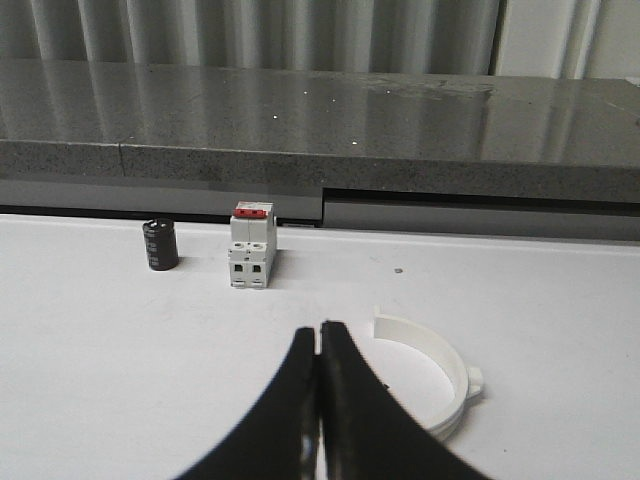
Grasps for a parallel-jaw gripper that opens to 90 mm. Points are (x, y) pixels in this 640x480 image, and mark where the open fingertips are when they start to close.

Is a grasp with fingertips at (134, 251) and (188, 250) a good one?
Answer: Yes

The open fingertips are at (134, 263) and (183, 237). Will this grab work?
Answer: Yes

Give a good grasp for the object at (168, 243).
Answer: [[145, 265], [177, 236]]

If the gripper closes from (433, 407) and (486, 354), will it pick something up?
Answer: No

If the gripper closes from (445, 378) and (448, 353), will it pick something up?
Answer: No

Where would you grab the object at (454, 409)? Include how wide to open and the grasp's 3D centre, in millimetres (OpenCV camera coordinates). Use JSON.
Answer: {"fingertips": [[418, 372], [490, 366]], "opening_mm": 58, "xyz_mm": [105, 108, 378]}

